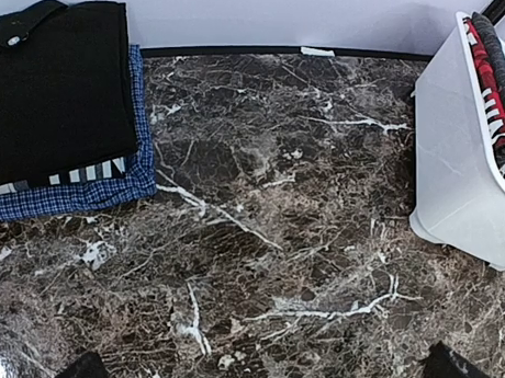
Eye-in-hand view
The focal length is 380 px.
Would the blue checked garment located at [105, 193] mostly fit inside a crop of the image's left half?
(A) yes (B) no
A

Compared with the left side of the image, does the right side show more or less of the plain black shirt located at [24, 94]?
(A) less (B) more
A

